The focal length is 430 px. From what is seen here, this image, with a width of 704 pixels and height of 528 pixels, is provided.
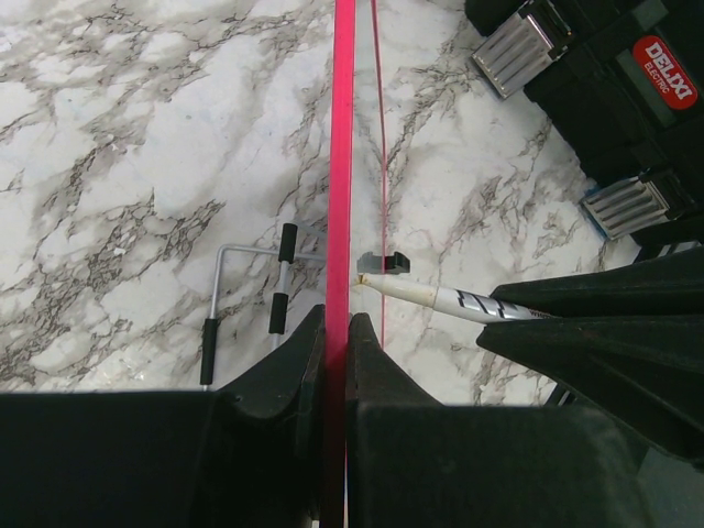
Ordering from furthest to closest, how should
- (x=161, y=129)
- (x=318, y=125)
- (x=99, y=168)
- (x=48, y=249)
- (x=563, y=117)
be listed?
(x=563, y=117)
(x=318, y=125)
(x=161, y=129)
(x=99, y=168)
(x=48, y=249)

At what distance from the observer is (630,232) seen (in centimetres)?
51.6

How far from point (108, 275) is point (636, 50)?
1.673 feet

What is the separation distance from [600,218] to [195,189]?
463 mm

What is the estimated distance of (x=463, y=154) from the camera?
0.48 metres

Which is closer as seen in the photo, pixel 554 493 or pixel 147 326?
pixel 554 493

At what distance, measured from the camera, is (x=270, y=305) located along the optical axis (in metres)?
0.37

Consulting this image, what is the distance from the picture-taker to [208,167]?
14.70 inches

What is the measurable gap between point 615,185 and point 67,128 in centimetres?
55.2

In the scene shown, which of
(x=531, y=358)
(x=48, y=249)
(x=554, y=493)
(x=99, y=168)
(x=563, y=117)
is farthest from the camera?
(x=563, y=117)

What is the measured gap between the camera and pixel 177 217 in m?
0.36

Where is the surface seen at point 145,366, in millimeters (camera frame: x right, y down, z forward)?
(-162, 76, 332)

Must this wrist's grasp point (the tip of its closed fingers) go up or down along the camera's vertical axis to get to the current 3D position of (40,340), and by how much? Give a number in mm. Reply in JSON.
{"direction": "down", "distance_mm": 33}

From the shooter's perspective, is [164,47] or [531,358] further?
[164,47]

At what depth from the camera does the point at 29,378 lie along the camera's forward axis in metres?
0.30

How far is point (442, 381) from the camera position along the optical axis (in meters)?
0.42

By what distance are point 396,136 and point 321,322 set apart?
358 millimetres

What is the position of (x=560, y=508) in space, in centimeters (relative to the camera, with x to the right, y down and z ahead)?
(1.4, 1.7, 3.0)

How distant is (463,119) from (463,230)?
0.428 ft

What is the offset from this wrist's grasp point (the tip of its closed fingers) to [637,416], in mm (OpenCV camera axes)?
(105, 33, 0)

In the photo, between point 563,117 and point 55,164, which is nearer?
point 55,164

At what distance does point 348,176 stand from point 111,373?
291mm

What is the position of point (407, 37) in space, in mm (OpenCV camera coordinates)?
(58, -257, 474)

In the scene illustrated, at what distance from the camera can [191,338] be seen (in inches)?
13.68

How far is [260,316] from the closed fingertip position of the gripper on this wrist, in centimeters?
23.4

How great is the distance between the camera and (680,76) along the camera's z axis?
1.296 feet

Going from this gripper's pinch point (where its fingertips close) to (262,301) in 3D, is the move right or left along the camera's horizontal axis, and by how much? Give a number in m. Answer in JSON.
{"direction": "left", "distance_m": 0.073}
